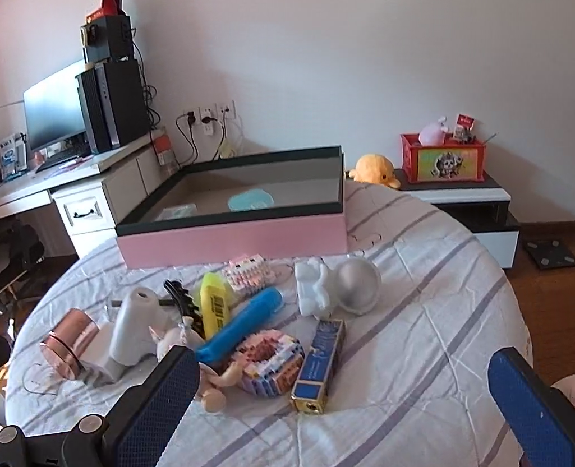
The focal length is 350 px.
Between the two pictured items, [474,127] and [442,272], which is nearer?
[442,272]

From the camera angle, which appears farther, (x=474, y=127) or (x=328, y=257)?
(x=474, y=127)

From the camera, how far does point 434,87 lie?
50.90 inches

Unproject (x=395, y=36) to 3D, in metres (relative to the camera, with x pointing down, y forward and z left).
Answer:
(-0.830, 1.222, -0.416)

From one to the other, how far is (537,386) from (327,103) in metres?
1.460

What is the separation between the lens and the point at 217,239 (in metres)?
0.372

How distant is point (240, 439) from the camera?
187mm

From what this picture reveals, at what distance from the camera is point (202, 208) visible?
1.731 ft

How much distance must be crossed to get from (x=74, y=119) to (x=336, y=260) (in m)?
1.629

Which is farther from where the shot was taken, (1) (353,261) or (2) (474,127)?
(2) (474,127)

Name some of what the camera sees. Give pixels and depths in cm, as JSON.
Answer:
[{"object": "pink box", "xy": [236, 236], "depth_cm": 36.7}, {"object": "blue-and-gold box", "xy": [318, 365], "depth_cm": 21.6}]

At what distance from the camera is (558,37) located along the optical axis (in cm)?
104.1

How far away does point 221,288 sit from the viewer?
32.2 cm

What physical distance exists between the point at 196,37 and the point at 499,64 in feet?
4.393

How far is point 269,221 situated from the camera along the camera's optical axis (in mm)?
354

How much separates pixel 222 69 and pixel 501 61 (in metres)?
1.227

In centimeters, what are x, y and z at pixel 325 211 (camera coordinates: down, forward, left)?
(-2.2, 34.1, -3.7)

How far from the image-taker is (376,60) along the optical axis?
128.3 cm
